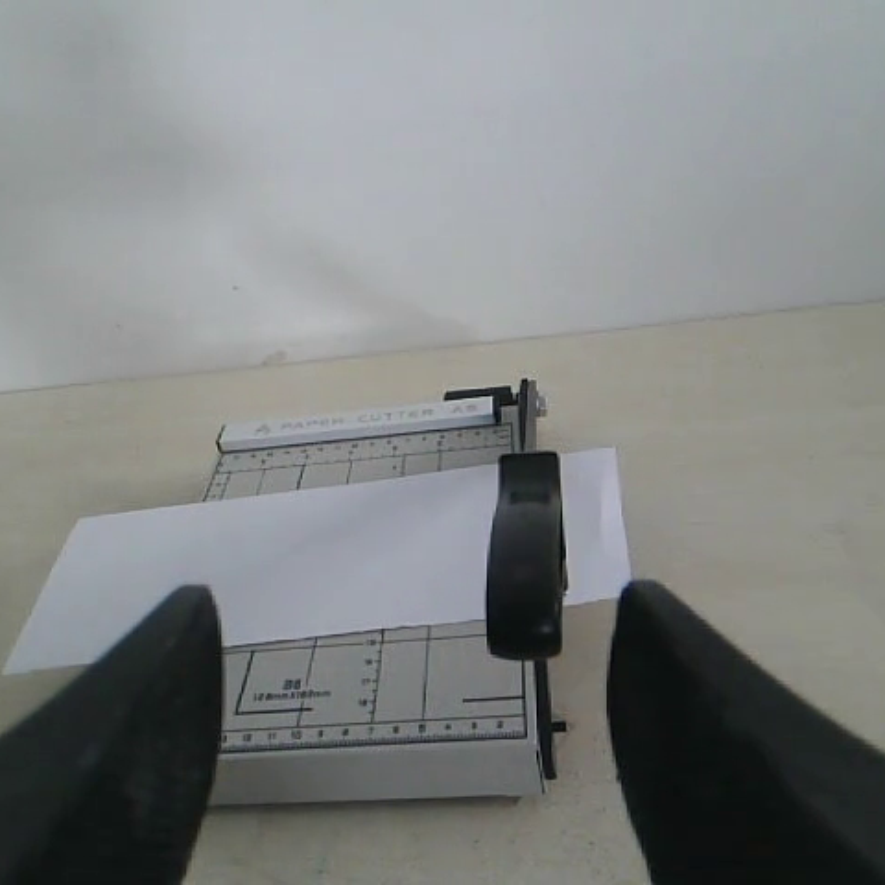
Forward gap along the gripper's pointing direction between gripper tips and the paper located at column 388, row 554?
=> Around 0.282 m to go.
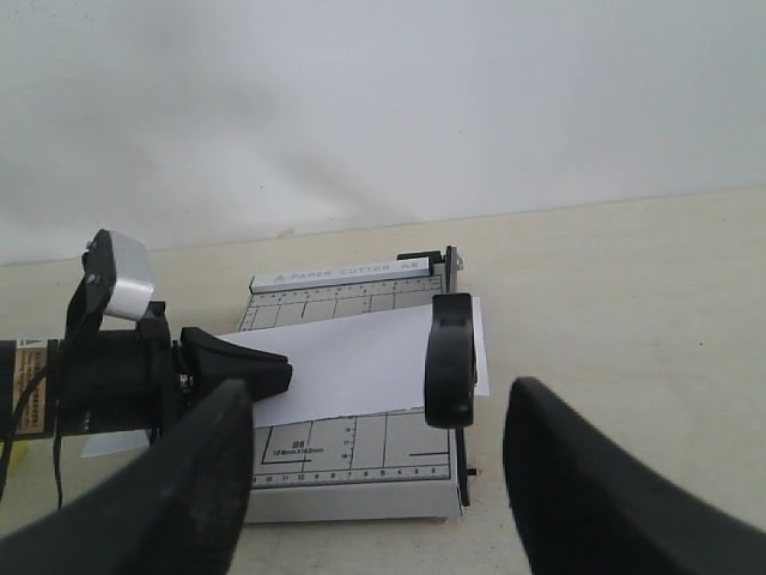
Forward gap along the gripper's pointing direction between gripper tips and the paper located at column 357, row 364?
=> Around 0.277 m to go.
